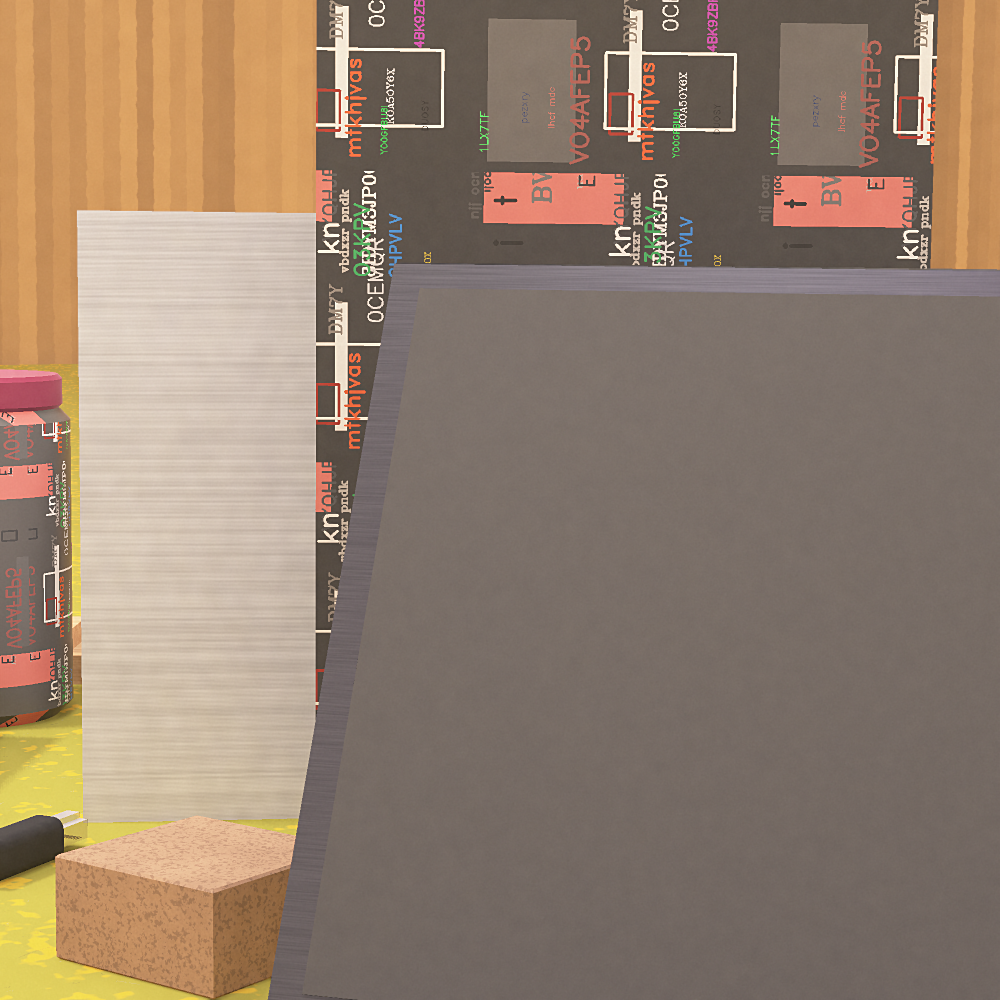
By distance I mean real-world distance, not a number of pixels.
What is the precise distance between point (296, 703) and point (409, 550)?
228mm

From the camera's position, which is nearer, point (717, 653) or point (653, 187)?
point (717, 653)

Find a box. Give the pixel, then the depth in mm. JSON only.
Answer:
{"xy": [176, 904], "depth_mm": 636}

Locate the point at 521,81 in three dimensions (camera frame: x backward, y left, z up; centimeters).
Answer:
(-73.4, -0.7, 13.5)

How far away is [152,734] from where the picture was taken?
2.705 feet

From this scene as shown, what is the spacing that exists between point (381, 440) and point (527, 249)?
0.13 m

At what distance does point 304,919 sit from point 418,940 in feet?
0.10

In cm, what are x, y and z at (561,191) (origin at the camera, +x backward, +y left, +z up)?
(-73.8, -2.0, 10.0)

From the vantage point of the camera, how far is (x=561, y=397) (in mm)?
623

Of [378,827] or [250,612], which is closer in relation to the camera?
[378,827]

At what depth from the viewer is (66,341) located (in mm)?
4090

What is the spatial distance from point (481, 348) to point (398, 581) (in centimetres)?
7.1

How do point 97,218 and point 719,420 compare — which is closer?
point 719,420

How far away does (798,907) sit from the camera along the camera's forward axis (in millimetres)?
554

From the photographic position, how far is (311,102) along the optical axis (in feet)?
14.06

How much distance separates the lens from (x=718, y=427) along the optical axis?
23.96 inches

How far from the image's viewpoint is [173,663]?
823 mm

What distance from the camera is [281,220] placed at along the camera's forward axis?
81.0 cm
